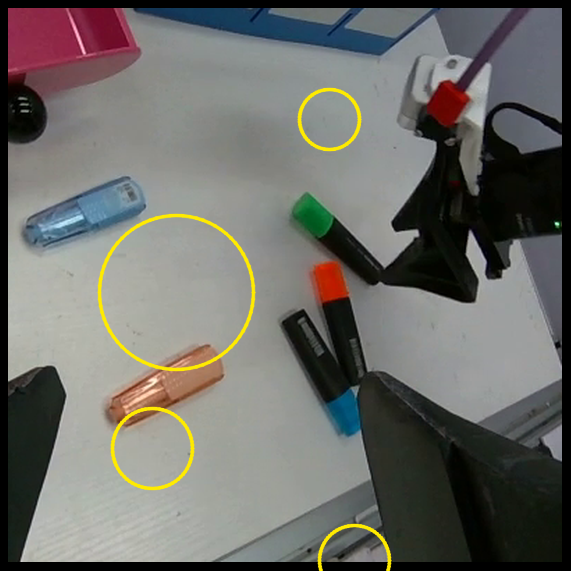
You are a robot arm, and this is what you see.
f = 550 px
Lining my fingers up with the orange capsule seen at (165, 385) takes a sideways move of 1.4 inches to the left.
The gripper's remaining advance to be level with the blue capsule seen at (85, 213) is 7.5 inches.
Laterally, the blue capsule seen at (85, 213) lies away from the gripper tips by 3.4 inches to the left.
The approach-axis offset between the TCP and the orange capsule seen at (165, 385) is 4.2 inches.
